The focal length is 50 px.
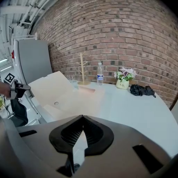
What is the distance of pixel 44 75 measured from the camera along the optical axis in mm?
671

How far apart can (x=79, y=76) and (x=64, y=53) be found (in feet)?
1.385

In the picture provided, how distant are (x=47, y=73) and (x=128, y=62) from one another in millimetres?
1142

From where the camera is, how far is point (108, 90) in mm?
468

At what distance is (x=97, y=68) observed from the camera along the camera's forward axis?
0.495 metres

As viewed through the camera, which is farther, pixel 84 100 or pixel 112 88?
pixel 112 88

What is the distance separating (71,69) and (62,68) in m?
0.189

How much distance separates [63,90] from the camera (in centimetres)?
42.7

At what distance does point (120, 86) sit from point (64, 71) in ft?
2.657

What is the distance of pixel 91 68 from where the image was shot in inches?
23.95

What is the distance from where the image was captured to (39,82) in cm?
30.4

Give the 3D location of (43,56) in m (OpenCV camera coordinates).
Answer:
(-0.718, -0.526, 0.577)

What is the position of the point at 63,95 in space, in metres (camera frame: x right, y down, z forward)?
(-0.211, 0.057, 0.402)

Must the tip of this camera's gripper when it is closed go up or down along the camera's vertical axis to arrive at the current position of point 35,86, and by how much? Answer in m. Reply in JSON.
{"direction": "up", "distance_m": 0.071}

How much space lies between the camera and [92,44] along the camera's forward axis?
0.474 meters

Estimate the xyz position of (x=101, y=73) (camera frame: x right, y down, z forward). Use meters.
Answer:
(0.120, -0.145, 0.494)

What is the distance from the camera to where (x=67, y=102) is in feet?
1.108

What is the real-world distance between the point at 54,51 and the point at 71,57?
1.347 ft

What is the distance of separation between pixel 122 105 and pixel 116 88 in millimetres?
222

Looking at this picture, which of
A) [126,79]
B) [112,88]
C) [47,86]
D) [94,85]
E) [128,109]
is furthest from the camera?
[94,85]

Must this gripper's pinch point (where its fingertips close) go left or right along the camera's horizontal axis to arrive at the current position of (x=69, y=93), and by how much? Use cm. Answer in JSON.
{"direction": "left", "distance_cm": 14.8}

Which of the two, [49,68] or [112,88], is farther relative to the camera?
[49,68]

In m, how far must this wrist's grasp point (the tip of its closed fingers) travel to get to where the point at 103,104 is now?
0.245

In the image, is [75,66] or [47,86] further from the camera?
[75,66]

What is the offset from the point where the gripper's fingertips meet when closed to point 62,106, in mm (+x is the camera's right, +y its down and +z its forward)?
(-145, 61, 192)

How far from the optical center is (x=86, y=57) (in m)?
0.570

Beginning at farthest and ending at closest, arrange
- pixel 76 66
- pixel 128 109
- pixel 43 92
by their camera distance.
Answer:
pixel 76 66 > pixel 43 92 > pixel 128 109
